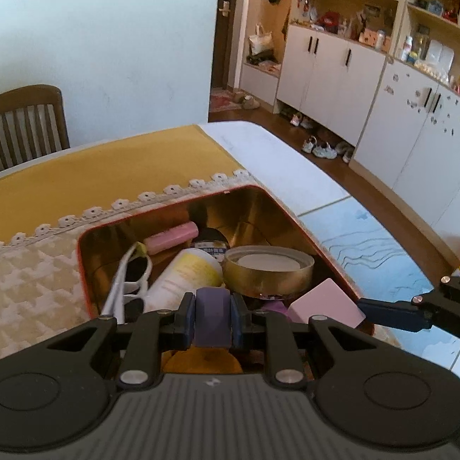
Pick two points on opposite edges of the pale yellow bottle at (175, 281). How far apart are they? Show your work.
True size ~ 6.3 cm
Endpoints: (145, 297), (216, 260)
Size in pixels = sqrt((216 - 145)**2 + (297 - 260)**2) = 80 px
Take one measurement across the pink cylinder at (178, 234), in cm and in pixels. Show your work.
True size ~ 5.3 cm
Endpoints: (146, 247), (197, 228)
Size in pixels = sqrt((197 - 146)**2 + (247 - 228)**2) = 54 px
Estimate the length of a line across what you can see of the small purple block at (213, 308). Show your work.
True size ~ 3.0 cm
Endpoints: (212, 347), (215, 287)
Size in pixels = sqrt((215 - 212)**2 + (347 - 287)**2) = 60 px
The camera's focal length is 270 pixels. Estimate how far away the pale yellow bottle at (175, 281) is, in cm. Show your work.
Distance from the camera = focal length * true size / size in pixels = 270 * 6.3 / 80 = 21.3 cm
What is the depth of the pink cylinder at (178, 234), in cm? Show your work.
Distance from the camera = focal length * true size / size in pixels = 270 * 5.3 / 54 = 26.5 cm
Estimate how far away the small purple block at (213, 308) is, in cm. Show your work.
Distance from the camera = focal length * true size / size in pixels = 270 * 3.0 / 60 = 13.5 cm
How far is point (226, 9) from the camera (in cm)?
206.7
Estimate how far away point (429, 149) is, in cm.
121.4
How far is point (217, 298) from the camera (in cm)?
13.1
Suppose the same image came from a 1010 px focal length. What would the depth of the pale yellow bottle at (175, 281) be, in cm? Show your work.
Distance from the camera = focal length * true size / size in pixels = 1010 * 6.3 / 80 = 79.5 cm
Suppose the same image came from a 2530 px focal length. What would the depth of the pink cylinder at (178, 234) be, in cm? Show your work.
Distance from the camera = focal length * true size / size in pixels = 2530 * 5.3 / 54 = 248.3 cm
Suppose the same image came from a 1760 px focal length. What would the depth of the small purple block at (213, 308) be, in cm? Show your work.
Distance from the camera = focal length * true size / size in pixels = 1760 * 3.0 / 60 = 88.0 cm
